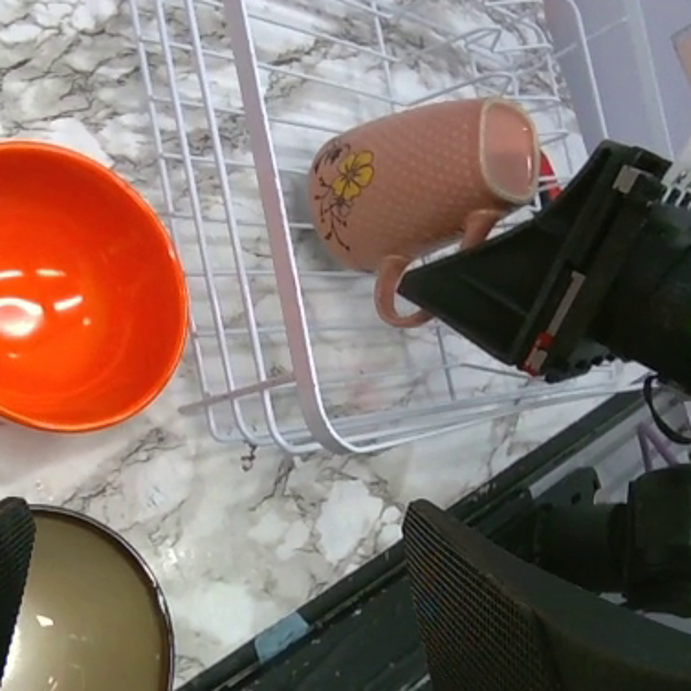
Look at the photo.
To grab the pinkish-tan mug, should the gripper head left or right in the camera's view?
right
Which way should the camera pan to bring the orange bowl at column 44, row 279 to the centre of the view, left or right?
left
